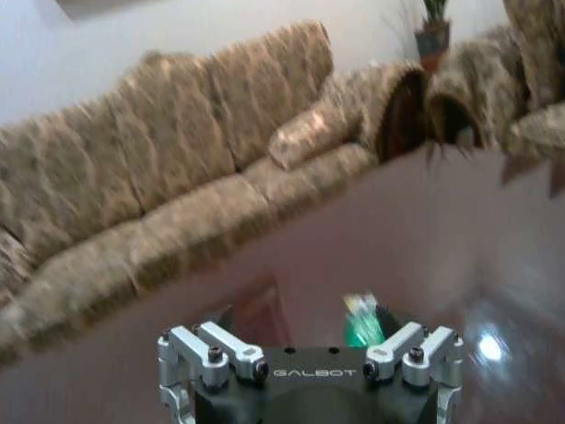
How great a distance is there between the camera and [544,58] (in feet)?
3.53

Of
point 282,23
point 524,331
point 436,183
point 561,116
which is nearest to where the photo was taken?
point 524,331

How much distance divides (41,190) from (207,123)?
0.85 meters

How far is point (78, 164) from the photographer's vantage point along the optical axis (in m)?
1.53

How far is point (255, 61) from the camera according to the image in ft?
5.73

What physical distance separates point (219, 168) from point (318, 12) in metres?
1.15

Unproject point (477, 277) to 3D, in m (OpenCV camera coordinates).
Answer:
(0.296, 0.075, 0.444)

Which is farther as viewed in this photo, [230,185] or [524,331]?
[230,185]

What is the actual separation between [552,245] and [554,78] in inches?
37.30

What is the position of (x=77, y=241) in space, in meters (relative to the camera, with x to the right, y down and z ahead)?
(-1.032, 0.113, 1.520)

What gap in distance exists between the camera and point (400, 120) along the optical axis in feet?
4.58

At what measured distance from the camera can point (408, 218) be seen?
2.125 feet

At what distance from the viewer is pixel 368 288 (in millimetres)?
503

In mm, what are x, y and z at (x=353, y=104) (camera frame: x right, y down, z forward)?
(357, -405, 1503)

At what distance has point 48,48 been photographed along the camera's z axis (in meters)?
1.67

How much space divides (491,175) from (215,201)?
105.3 centimetres

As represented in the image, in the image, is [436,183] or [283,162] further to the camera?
[283,162]

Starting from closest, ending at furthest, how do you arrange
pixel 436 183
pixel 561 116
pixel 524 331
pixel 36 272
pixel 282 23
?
1. pixel 524 331
2. pixel 436 183
3. pixel 561 116
4. pixel 36 272
5. pixel 282 23

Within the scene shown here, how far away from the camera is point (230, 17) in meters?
1.95

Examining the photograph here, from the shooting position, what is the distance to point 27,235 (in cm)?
147.0

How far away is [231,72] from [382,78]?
2.747 feet

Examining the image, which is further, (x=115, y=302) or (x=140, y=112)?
(x=140, y=112)

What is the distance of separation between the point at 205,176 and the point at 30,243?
867 millimetres
